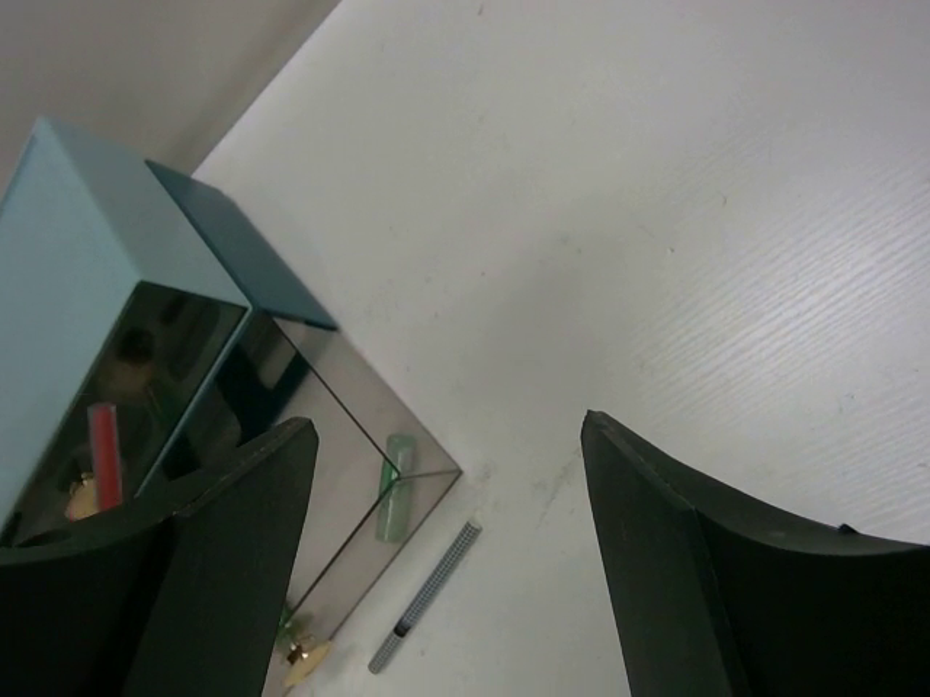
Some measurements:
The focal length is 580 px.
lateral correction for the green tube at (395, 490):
Left
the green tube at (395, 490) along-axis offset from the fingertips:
7 centimetres
